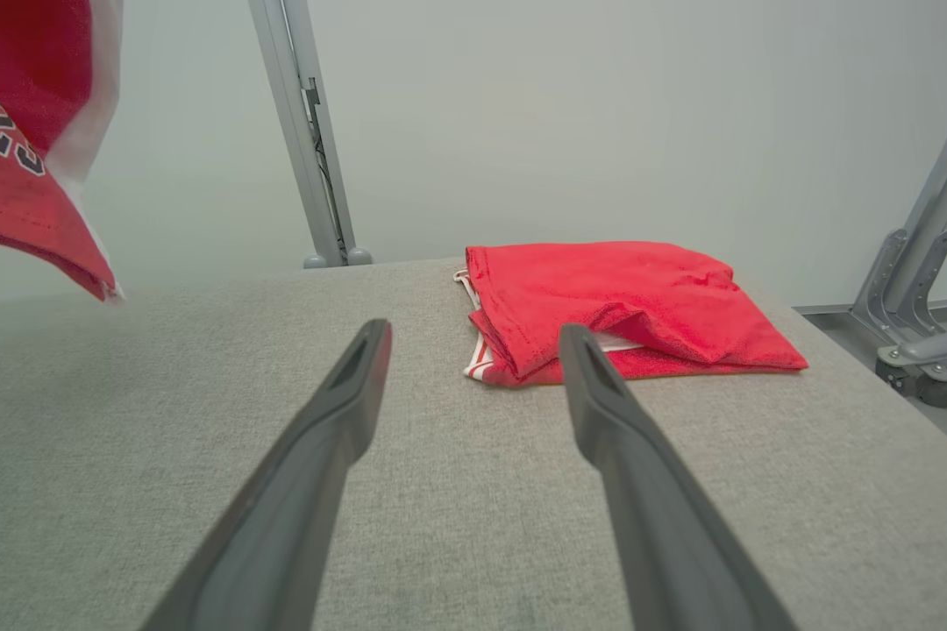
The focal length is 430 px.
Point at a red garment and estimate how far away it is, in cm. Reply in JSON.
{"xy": [647, 292], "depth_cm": 29.7}
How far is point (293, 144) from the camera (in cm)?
61.1
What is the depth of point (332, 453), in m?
0.072
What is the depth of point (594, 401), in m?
0.084
